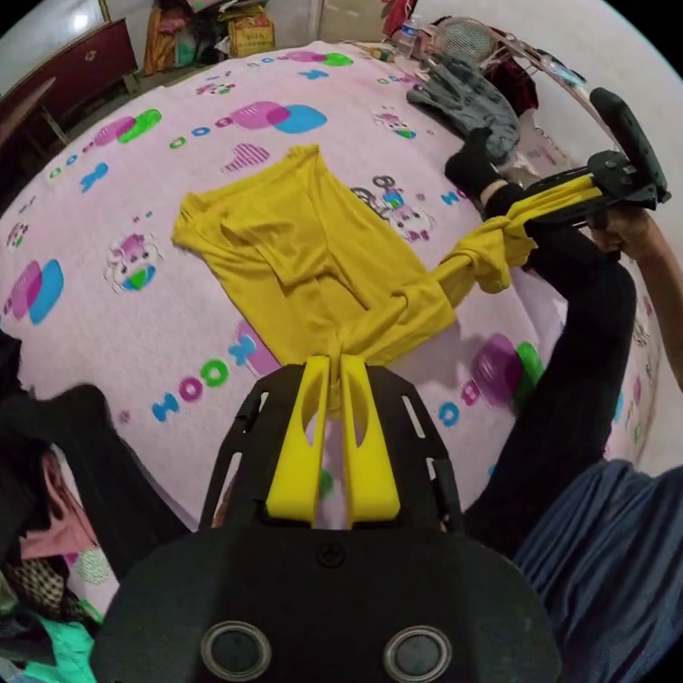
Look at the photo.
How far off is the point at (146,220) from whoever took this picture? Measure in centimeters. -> roughly 35.4 cm
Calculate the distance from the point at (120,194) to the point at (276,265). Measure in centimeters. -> roughly 39.5 cm
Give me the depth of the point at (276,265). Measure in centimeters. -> roughly 38.0 cm
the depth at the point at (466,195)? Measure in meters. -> roughly 0.509 m
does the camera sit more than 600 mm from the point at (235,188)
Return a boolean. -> false
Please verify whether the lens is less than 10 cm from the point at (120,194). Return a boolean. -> false
